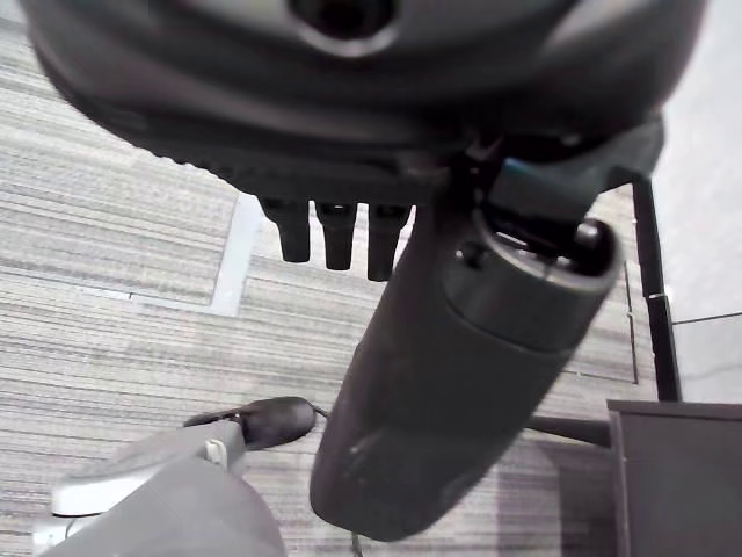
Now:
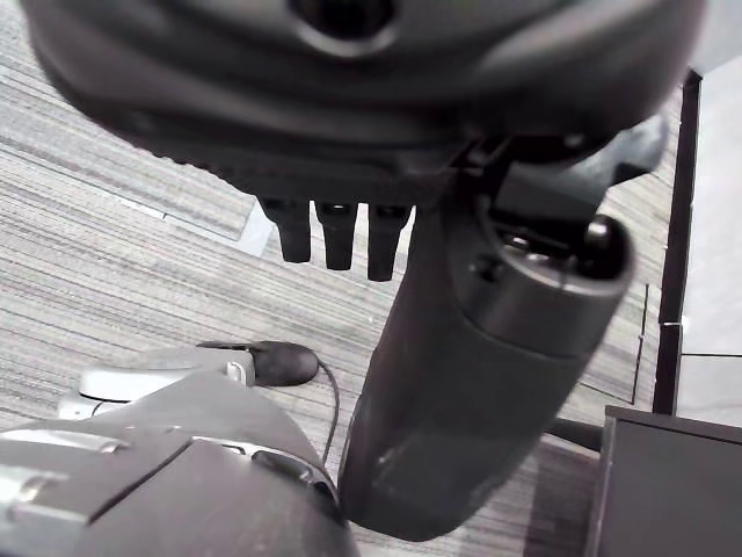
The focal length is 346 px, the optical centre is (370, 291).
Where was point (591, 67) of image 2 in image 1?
on the gripper
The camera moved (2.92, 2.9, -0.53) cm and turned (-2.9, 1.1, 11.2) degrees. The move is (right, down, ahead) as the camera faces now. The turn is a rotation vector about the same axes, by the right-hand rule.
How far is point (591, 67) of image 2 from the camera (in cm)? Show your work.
In image 1: it moves with the camera, so can't triangulate
Depth ~ 4.4 cm
